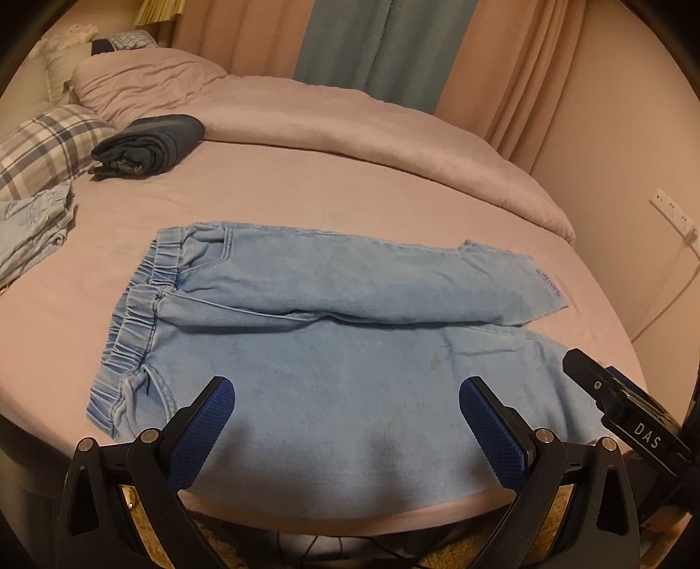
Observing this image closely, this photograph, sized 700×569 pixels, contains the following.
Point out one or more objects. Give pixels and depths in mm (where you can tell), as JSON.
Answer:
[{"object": "folded dark garment", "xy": [149, 147], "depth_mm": 348}, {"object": "plaid pillow", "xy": [44, 147]}]

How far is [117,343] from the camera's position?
0.154m

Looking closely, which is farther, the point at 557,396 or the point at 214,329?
the point at 557,396

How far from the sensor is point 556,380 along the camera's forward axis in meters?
0.261

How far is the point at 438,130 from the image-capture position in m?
0.893

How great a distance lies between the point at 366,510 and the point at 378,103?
1307 millimetres

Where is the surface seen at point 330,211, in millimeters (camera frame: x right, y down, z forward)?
(-27, -137, 409)

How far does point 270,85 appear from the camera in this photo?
2.792 ft

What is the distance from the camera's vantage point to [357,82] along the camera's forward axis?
1.025 m

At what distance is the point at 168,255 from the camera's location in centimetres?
23.8

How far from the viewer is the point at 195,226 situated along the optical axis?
272 mm

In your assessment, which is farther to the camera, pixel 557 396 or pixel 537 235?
pixel 537 235

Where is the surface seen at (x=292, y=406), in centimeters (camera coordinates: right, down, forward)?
(-4.3, 8.3, 19.3)

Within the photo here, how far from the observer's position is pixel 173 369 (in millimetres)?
174

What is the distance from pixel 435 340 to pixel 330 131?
0.550 meters

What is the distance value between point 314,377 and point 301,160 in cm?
49.5

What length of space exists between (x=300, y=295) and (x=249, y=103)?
702 millimetres

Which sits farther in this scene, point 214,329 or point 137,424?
point 214,329
